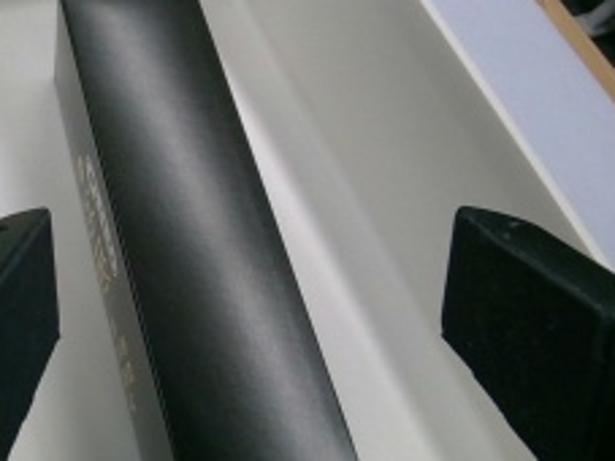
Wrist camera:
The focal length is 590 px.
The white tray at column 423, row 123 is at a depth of 23.0 centimetres.
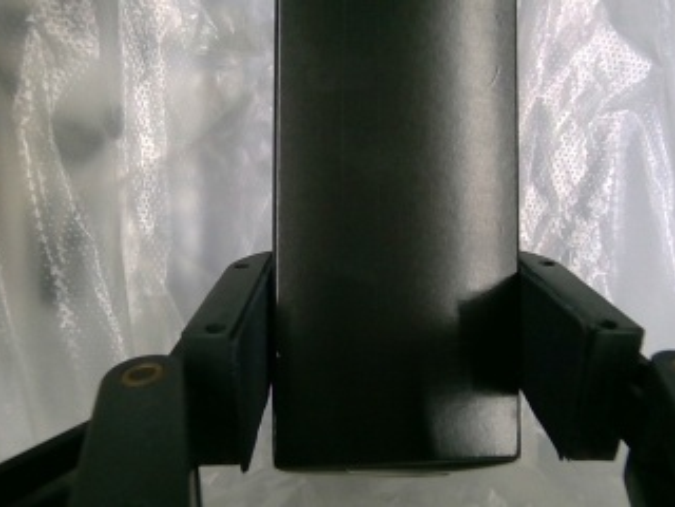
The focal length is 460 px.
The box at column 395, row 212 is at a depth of 8.6 centimetres.
